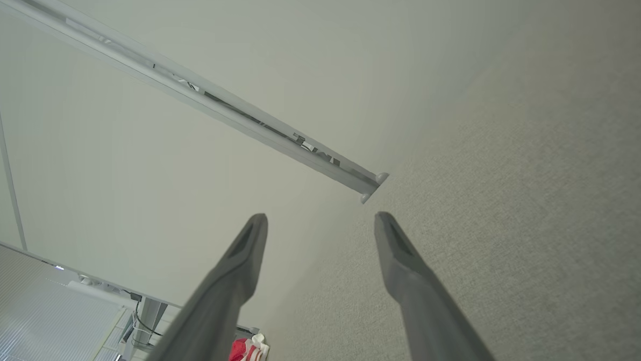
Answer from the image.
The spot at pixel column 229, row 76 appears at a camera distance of 61.2 centimeters.
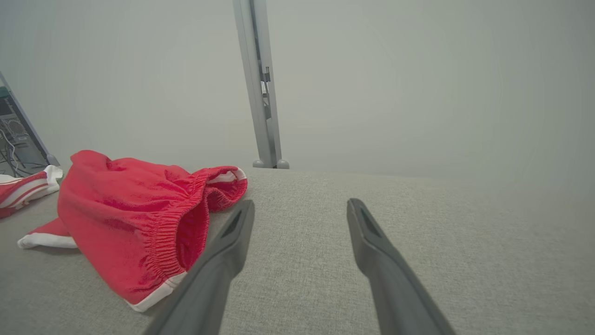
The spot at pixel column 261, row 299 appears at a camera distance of 17.5 centimeters.
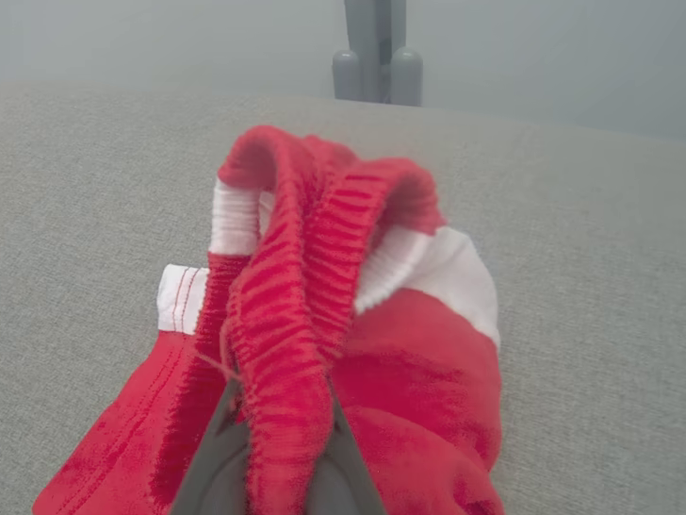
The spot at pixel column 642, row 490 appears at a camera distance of 18.7 centimeters.
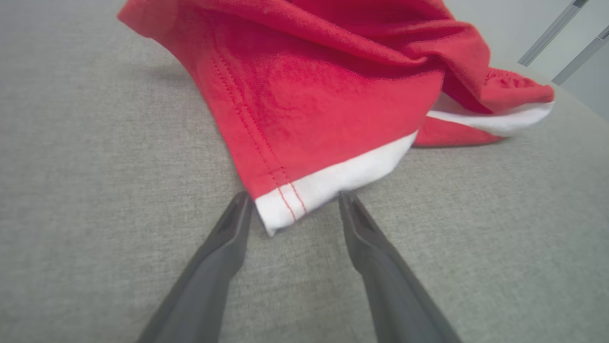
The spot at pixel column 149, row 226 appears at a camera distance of 8.8 centimeters.
